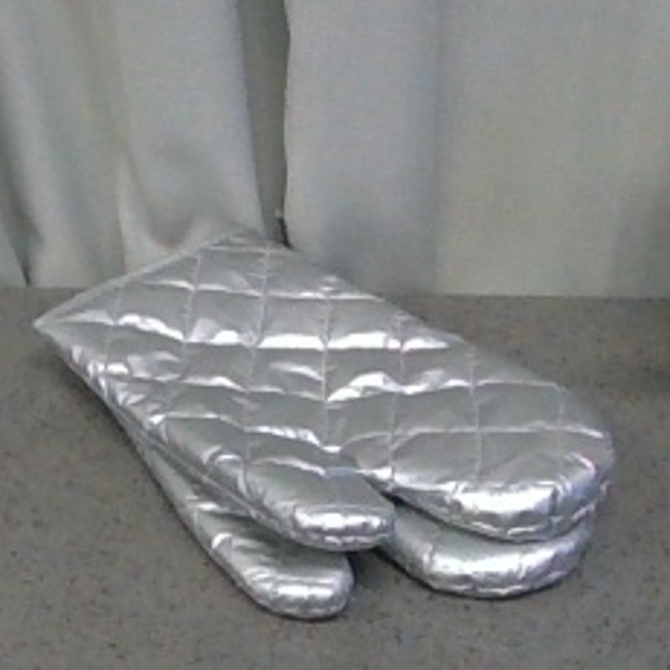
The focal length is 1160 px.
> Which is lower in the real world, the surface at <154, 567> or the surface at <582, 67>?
surface at <154, 567>
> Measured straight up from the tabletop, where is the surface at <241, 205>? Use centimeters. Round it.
6
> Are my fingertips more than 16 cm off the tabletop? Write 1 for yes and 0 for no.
1.
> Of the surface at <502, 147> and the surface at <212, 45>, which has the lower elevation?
surface at <502, 147>
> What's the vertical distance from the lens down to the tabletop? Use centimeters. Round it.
35
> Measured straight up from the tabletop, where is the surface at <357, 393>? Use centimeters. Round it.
3
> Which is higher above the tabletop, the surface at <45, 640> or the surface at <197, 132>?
surface at <197, 132>
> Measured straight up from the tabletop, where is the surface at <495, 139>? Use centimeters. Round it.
10
